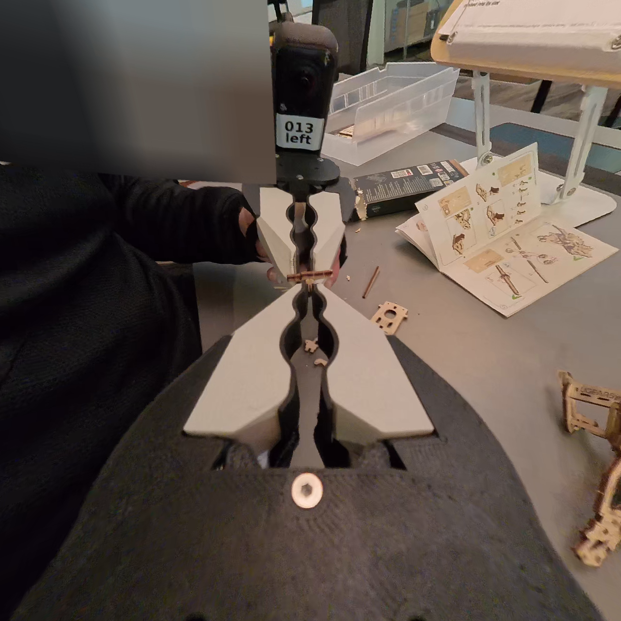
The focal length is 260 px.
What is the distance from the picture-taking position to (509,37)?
0.26 metres

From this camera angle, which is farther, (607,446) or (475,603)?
(607,446)

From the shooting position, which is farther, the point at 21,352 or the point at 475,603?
the point at 21,352

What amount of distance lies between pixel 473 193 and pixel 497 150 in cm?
27.8

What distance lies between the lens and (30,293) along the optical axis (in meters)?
0.16

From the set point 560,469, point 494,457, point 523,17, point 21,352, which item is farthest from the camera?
point 523,17

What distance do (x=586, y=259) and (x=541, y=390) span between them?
182 mm

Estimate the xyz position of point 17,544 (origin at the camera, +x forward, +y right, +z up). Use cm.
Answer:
(14.8, -16.6, -13.3)

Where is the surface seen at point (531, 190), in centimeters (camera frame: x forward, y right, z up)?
(32.7, 27.8, 15.1)

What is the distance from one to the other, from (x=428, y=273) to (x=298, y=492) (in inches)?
12.60

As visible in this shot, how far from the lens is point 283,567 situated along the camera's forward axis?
4.0cm

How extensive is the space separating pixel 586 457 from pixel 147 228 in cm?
47.1

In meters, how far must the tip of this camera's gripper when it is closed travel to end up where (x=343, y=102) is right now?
0.71

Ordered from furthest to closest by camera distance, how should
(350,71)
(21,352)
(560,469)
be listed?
(350,71)
(560,469)
(21,352)

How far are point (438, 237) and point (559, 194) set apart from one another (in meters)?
0.19

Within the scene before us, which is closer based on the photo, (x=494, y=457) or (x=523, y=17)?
(x=494, y=457)

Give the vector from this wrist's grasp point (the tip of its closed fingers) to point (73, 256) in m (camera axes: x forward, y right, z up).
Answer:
(0.043, -0.179, 0.026)

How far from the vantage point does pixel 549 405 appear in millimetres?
209

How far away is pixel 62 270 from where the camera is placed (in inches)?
7.18

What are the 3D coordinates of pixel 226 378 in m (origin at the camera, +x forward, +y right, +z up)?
(0.077, -0.025, -0.020)

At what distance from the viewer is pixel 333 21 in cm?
133.7

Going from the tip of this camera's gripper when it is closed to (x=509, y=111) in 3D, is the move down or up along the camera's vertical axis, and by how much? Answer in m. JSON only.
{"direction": "up", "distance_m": 0.429}

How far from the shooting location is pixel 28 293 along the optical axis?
0.523 ft

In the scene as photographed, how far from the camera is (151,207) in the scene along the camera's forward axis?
1.039ft

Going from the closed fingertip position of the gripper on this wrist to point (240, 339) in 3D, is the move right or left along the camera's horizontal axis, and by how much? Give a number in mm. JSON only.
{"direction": "left", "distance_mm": 25}

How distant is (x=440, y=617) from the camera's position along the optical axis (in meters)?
0.04

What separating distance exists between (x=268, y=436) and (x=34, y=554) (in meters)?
0.21
